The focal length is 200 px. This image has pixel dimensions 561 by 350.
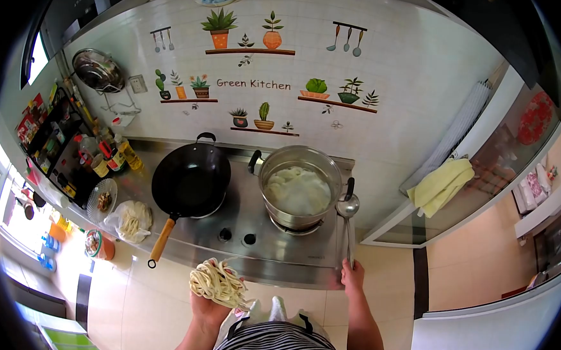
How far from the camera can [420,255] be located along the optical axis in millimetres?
1302

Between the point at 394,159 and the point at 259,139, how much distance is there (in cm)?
61.5

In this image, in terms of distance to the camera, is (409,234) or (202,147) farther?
(409,234)

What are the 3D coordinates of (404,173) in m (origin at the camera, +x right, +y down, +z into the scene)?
(0.619, -0.007, 0.851)

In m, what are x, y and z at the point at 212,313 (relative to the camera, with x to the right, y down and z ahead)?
(-0.136, 0.269, 0.299)

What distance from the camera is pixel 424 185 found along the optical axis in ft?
2.13

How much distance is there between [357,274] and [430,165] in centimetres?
56.9

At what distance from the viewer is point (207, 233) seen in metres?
0.69

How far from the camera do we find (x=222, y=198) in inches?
28.24

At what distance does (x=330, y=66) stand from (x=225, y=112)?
419 mm

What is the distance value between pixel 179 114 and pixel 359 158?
794 mm

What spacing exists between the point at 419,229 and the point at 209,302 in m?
2.00

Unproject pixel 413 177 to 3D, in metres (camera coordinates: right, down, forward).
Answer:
(0.661, 0.013, 0.819)

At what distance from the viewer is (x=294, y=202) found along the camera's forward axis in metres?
0.65

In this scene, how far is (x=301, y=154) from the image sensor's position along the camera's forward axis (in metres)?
0.68

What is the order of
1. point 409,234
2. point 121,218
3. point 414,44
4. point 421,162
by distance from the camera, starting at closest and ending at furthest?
point 414,44 < point 121,218 < point 421,162 < point 409,234

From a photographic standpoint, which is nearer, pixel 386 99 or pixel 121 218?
pixel 386 99

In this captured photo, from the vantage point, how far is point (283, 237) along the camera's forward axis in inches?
31.36

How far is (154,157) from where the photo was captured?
1.19m

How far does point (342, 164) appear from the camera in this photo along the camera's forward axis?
0.83 meters

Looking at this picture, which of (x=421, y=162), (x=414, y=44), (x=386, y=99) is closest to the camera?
(x=414, y=44)

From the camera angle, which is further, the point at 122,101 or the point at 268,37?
the point at 122,101

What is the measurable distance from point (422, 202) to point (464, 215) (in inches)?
36.74
